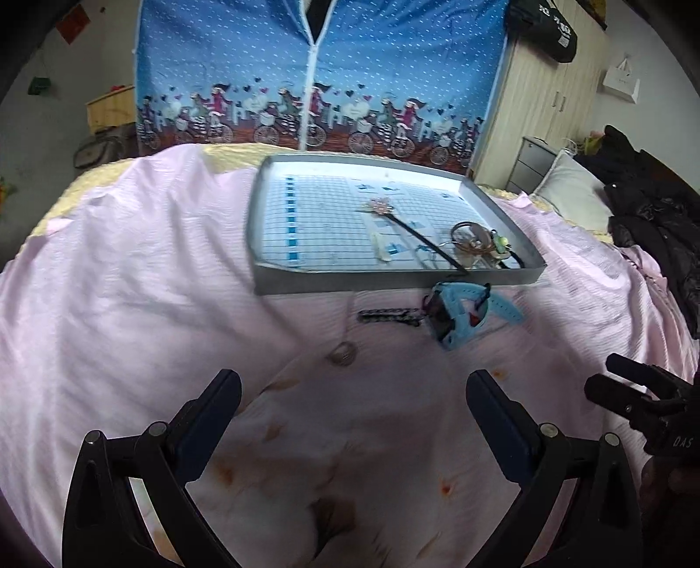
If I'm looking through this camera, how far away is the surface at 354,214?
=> 31.9 cm
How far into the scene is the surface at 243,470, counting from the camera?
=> 8.9 cm
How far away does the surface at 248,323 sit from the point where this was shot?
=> 18.6 cm
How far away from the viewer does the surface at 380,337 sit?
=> 20.7 cm
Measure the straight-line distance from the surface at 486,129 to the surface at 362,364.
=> 129.3 cm
